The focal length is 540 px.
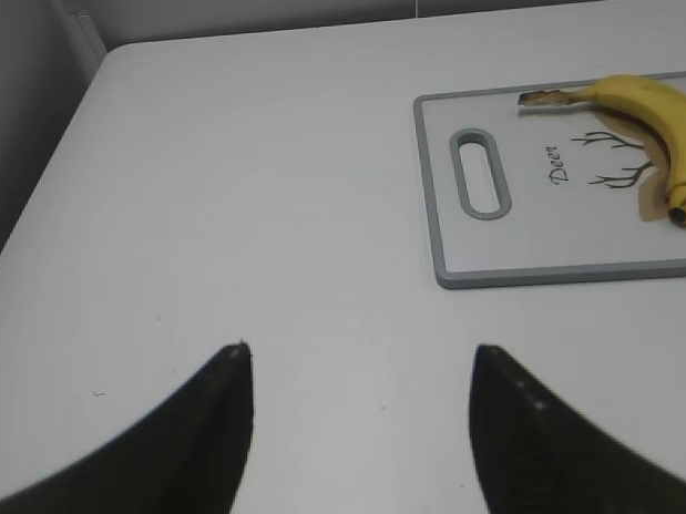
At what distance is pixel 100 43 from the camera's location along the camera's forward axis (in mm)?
678

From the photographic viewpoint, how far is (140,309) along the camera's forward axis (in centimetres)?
42.2

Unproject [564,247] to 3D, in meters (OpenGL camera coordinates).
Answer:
(0.165, 0.007, -0.405)

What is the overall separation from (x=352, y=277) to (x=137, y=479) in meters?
0.347

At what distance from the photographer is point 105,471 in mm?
73

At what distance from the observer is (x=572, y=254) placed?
0.399 metres

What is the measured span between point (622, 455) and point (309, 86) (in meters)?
0.548

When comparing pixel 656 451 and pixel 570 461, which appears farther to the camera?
pixel 656 451

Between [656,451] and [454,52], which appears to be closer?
[656,451]

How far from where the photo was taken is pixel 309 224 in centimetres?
45.5

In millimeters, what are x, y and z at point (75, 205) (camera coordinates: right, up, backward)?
(-245, 47, -504)

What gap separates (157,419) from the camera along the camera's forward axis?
0.088 meters

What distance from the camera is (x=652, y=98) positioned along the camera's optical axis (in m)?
0.455

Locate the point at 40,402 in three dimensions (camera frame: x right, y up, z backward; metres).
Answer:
(-0.208, -0.100, -0.383)

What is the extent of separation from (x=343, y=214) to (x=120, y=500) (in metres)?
0.398

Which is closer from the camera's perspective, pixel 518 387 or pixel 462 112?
pixel 518 387

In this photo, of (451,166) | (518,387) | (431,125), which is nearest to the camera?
(518,387)

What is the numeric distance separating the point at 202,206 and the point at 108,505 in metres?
0.436

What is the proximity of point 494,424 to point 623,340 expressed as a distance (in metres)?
0.304

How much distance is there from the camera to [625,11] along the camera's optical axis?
1.954ft

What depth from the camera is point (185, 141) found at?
544 mm

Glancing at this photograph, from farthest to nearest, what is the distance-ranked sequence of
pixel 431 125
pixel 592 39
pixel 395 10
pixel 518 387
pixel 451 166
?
pixel 395 10, pixel 592 39, pixel 431 125, pixel 451 166, pixel 518 387

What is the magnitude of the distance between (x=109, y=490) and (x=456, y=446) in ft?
0.959
